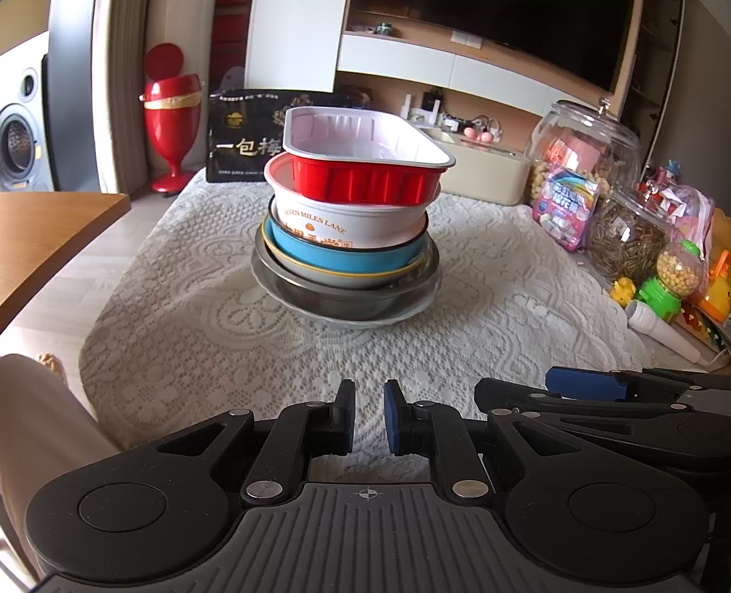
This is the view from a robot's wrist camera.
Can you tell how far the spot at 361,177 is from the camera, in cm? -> 20.8
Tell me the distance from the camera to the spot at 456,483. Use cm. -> 6.1
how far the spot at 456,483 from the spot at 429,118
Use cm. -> 219.9
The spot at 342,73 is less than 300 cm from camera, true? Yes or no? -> Yes
